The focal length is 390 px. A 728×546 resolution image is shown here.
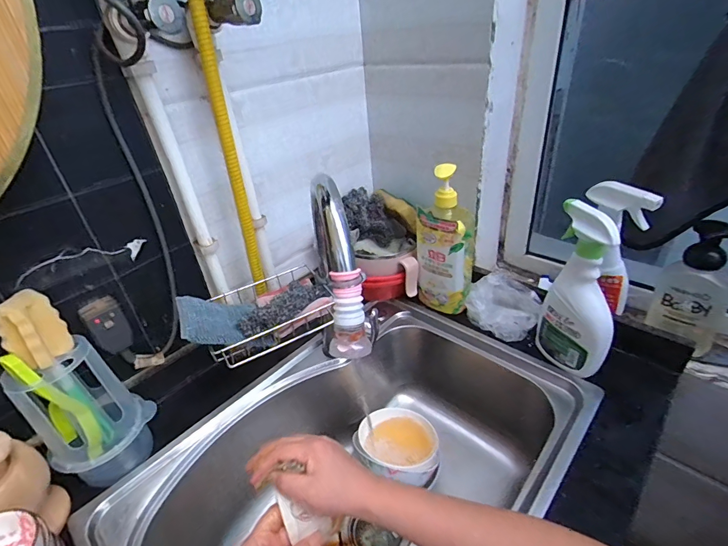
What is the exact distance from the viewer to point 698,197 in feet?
1.821

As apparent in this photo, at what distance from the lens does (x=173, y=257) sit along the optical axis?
0.573 m

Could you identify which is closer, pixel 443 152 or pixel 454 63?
pixel 454 63

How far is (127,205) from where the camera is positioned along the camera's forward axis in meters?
0.504

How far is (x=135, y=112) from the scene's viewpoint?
18.71 inches

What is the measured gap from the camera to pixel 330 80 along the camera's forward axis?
0.674 metres

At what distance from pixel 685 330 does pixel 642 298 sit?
89 mm

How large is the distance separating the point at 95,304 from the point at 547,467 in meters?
0.616

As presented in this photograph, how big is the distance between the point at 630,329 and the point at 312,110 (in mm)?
621

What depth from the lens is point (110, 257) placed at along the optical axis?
1.651ft

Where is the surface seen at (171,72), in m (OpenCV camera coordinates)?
(-0.246, -0.255, 0.492)

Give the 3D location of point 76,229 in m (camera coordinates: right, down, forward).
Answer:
(-0.350, -0.053, 0.470)

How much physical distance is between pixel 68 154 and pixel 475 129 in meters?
0.562

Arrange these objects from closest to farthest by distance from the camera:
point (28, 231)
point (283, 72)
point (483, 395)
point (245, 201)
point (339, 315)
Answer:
point (339, 315) → point (28, 231) → point (245, 201) → point (283, 72) → point (483, 395)

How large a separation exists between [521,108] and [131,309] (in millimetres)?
692

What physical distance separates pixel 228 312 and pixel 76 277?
0.185 m

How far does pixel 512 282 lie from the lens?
69.2 cm

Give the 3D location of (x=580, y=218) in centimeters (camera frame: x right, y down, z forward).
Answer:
(27.7, -7.0, 49.6)

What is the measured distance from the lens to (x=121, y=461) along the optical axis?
1.682ft

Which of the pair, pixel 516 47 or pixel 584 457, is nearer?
pixel 584 457

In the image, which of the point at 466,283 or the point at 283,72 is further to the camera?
the point at 466,283

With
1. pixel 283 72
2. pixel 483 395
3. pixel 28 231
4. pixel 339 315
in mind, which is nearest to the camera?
pixel 339 315

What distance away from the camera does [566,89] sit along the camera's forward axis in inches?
40.91
